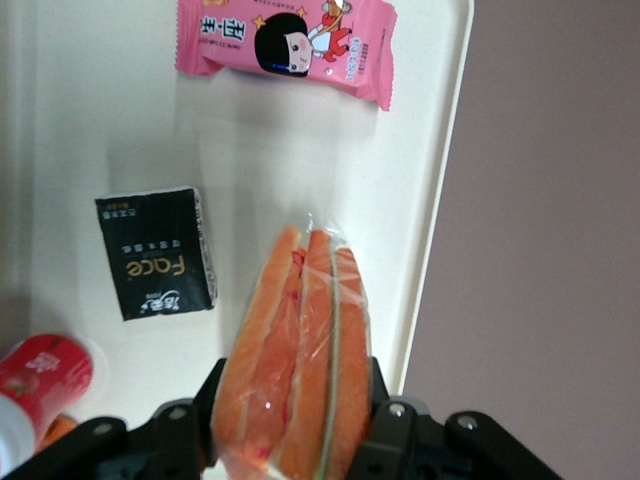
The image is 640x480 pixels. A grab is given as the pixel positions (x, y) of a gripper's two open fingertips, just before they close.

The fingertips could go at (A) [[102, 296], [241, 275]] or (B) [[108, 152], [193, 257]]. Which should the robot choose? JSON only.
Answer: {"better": "A", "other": "finger_hits_object"}

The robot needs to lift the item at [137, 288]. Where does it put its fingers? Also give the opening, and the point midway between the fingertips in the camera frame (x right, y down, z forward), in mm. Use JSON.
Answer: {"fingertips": [[102, 257], [227, 240]], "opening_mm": 75, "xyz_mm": [-98, 5, 236]}

